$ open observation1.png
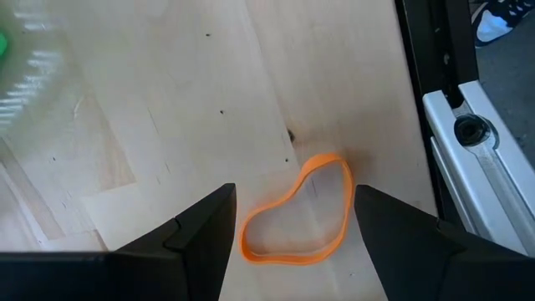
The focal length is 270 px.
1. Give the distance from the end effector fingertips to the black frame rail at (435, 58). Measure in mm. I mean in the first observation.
71 mm
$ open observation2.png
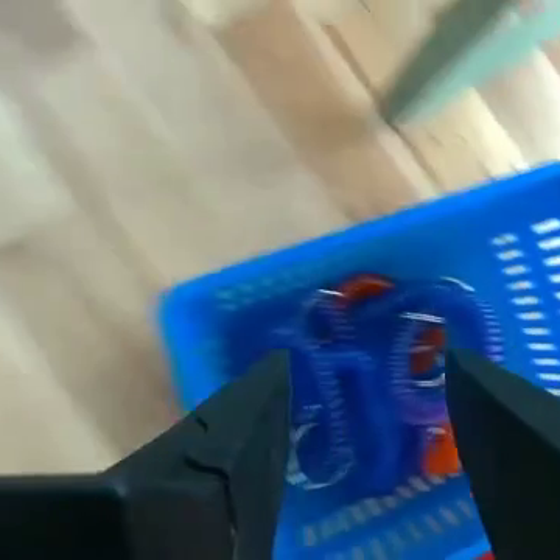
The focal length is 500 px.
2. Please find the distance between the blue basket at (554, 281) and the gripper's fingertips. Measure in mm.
121 mm
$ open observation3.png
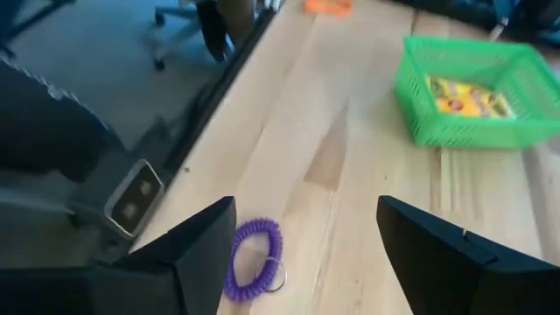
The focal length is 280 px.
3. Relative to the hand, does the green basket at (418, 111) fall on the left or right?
right
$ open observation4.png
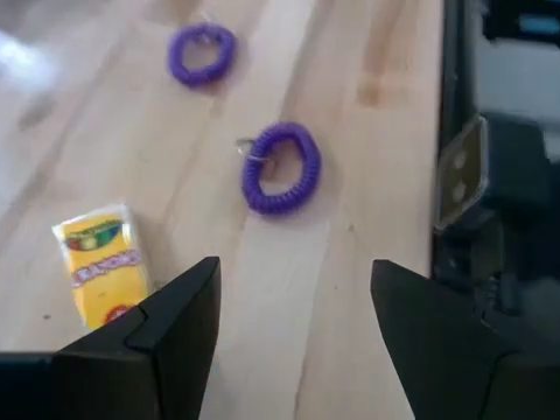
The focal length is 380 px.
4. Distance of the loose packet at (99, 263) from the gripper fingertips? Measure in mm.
106 mm
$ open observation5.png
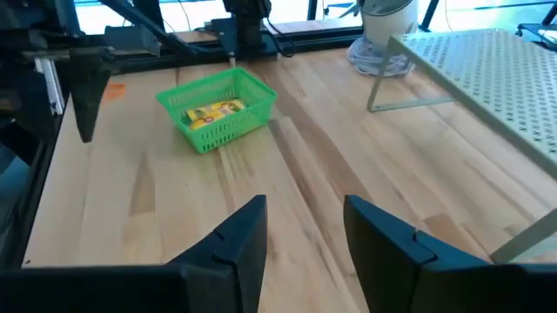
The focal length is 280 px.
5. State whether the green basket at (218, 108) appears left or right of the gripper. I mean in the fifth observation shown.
left
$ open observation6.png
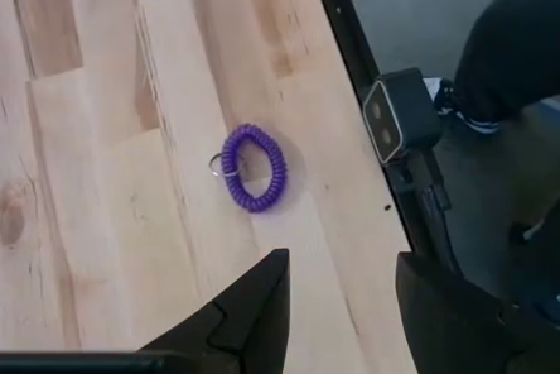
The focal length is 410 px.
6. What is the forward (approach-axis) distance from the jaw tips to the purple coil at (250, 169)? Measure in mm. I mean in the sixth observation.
175 mm
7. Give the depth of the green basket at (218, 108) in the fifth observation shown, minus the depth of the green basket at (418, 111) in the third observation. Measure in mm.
184 mm
